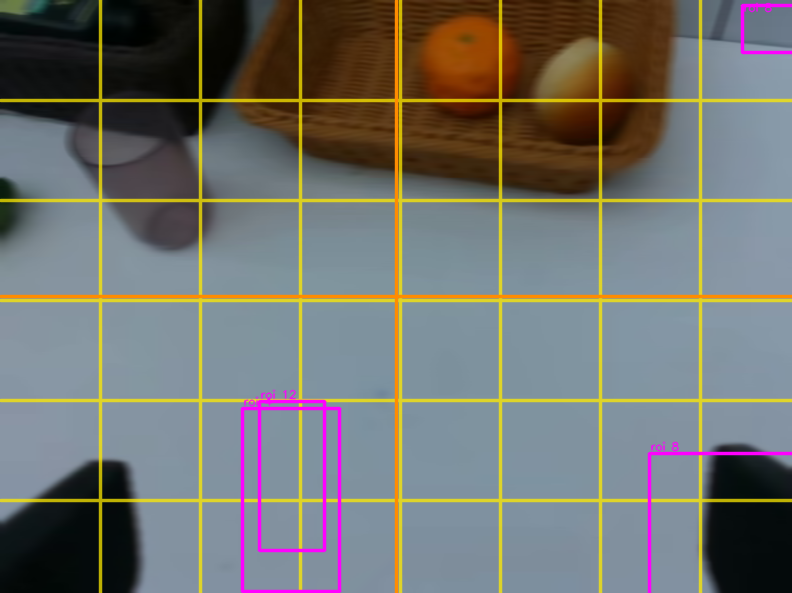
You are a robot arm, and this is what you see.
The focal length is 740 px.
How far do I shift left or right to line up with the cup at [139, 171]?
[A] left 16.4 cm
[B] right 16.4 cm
A
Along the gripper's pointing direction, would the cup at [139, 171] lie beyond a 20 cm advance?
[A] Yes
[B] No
A
